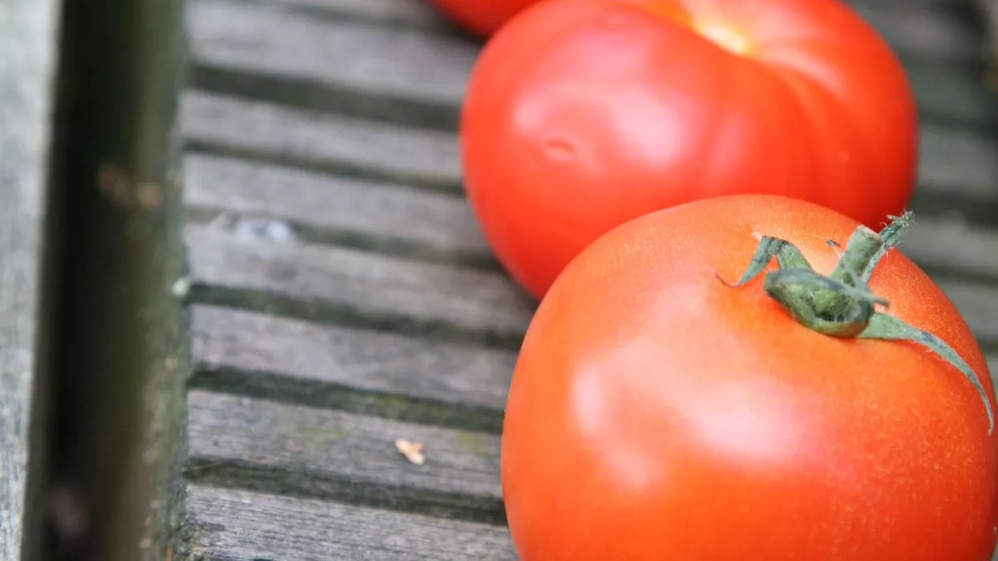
The tomato calyx has a depth from the camera of 12 inches.
